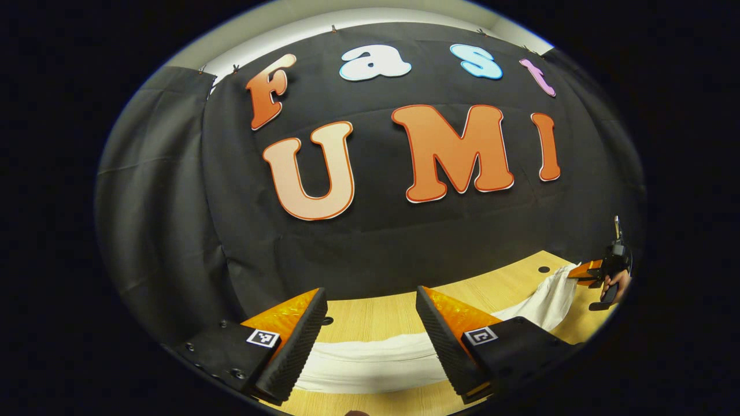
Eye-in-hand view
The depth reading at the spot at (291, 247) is 62 centimetres.
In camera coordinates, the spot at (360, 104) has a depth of 48 centimetres.
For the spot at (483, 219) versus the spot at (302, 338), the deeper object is the spot at (483, 219).
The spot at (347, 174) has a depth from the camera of 53 centimetres.
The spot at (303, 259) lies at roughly 62 centimetres from the camera.
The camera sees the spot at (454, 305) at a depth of 10 centimetres.
